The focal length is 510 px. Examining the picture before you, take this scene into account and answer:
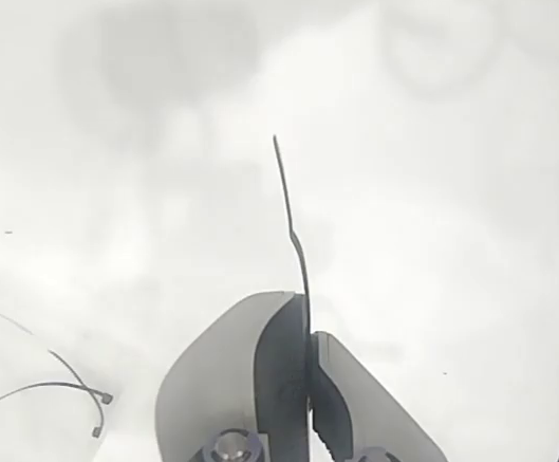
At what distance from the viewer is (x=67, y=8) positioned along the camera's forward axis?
254 mm

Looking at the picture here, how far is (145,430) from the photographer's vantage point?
258 mm

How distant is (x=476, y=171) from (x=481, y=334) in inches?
3.53

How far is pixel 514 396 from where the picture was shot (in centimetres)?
27.9

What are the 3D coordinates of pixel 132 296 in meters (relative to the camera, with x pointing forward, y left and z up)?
(0.258, 0.074, -0.033)

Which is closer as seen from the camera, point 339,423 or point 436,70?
point 339,423

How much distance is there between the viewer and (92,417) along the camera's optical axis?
255 mm

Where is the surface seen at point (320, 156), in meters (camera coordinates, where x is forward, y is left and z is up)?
(0.267, -0.021, 0.036)

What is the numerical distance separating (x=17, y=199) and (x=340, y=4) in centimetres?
18.0

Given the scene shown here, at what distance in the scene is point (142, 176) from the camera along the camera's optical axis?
10.16 inches

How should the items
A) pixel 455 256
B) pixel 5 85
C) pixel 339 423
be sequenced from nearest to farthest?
1. pixel 339 423
2. pixel 5 85
3. pixel 455 256

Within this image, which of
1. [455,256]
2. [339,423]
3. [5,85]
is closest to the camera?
[339,423]

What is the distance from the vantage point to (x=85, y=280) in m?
0.255

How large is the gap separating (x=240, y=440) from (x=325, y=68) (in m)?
0.219

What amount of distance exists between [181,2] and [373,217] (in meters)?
0.135

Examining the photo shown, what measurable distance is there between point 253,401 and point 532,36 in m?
0.268

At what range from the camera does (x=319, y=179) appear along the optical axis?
267mm

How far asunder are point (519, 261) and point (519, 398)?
8.1cm

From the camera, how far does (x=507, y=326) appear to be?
278 millimetres

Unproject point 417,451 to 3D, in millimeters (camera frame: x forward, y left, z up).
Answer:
(87, -26, -40)

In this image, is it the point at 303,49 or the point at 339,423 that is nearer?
the point at 339,423

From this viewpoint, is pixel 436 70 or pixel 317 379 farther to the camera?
pixel 436 70

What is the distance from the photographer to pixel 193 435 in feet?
0.276
